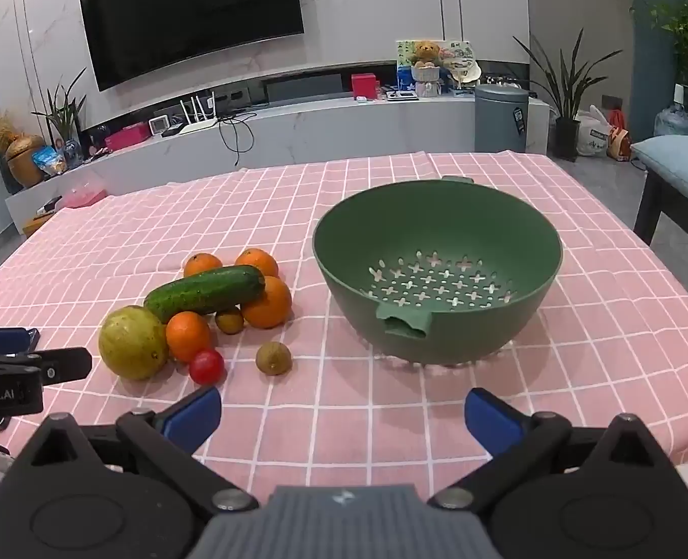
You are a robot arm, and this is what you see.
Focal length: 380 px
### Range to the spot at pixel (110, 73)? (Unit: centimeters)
Maybe 158.5 centimeters.

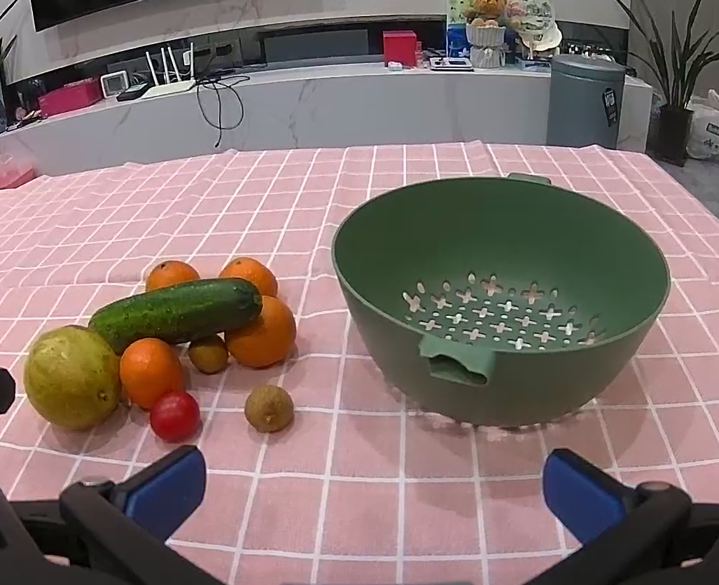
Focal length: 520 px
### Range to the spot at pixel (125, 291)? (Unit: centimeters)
Maybe 42.3 centimeters.

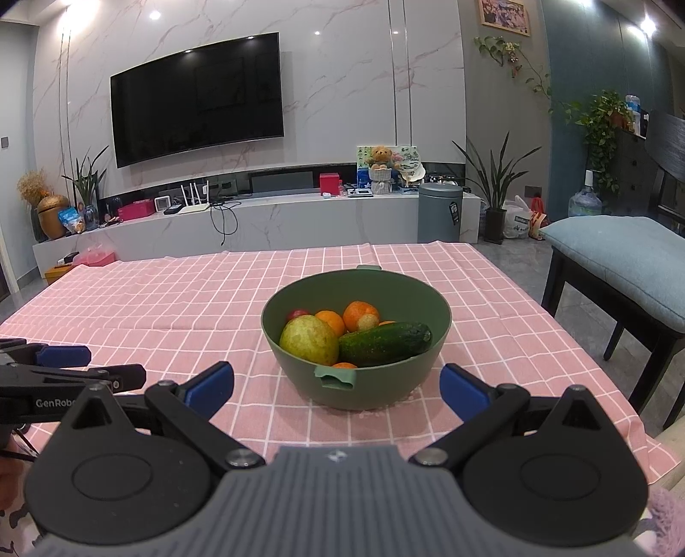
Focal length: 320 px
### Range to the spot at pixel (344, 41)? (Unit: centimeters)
Maybe 155.4 centimeters.

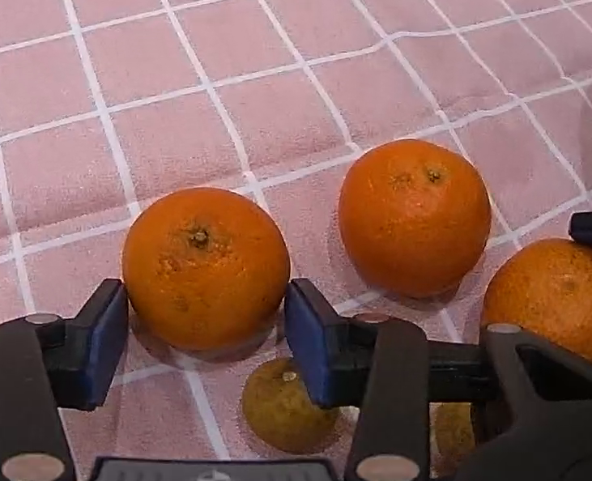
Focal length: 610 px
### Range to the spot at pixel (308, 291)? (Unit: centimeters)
Maybe 14.8 centimeters.

